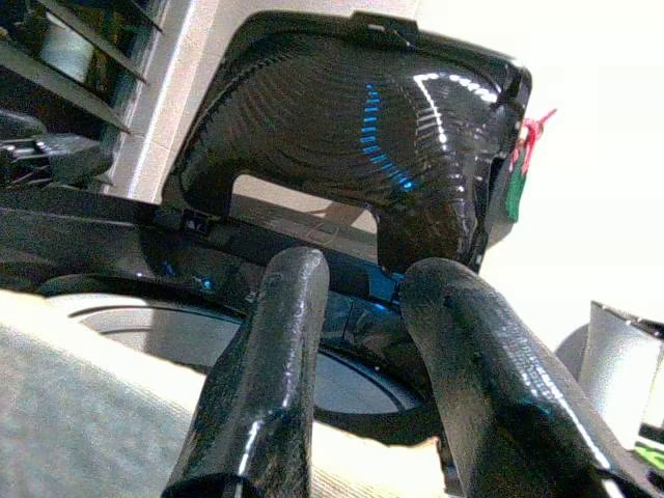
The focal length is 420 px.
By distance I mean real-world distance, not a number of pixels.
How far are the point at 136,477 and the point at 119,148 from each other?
100.8 cm

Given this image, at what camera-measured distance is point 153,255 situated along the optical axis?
0.65 meters

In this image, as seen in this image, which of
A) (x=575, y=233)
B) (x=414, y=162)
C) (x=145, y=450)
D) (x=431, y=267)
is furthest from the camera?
(x=575, y=233)

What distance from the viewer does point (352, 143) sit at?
570mm

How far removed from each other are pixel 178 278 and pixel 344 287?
260 mm

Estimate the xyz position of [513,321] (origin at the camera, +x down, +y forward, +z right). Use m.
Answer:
(0.013, 0.068, 0.031)

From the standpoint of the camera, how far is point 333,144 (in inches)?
22.75

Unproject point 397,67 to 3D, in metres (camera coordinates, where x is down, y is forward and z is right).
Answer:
(-0.240, 0.571, 0.099)

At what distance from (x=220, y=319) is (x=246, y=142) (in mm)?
278

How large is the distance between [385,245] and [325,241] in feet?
0.33

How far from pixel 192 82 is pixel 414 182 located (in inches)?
31.90

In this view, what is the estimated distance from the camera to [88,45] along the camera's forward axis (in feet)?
3.15

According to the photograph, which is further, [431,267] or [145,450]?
[145,450]

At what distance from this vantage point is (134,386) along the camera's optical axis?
0.20 metres

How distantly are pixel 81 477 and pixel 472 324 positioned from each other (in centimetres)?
20.6

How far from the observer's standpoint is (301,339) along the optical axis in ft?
0.22

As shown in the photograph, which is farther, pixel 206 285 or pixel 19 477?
pixel 206 285

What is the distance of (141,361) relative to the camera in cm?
21.2

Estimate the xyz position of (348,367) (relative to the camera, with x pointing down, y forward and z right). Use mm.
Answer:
(185, 617, 33)

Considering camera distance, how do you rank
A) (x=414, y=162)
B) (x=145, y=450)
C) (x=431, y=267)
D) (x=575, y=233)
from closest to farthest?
1. (x=431, y=267)
2. (x=145, y=450)
3. (x=414, y=162)
4. (x=575, y=233)

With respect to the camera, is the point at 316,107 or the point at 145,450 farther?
the point at 316,107

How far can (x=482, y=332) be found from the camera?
66mm

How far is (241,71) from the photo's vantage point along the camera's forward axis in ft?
2.09
